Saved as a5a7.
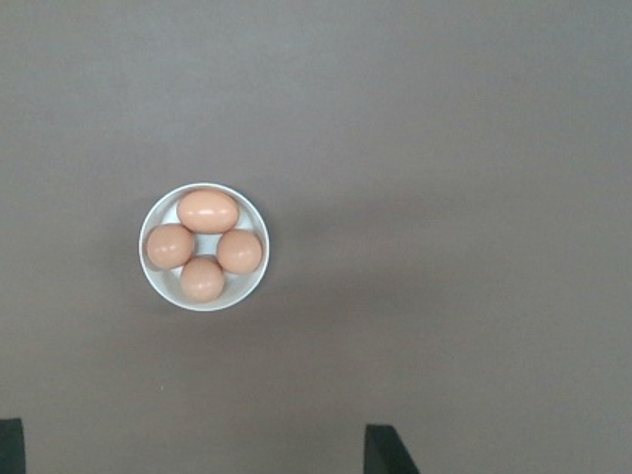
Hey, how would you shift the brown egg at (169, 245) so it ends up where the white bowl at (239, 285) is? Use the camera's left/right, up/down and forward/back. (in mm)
right by 63 millimetres, then down by 37 millimetres, then forward by 20 millimetres
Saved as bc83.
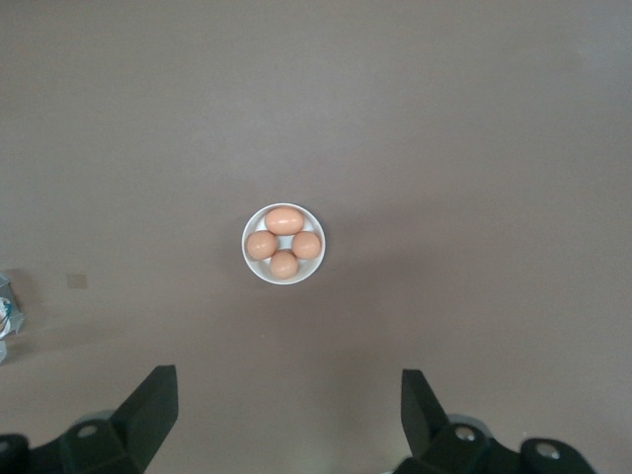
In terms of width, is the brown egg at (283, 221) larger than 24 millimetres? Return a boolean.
true
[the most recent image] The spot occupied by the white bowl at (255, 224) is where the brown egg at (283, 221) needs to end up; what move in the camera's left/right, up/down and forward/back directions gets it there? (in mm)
left by 44 millimetres, then down by 3 millimetres, then forward by 20 millimetres
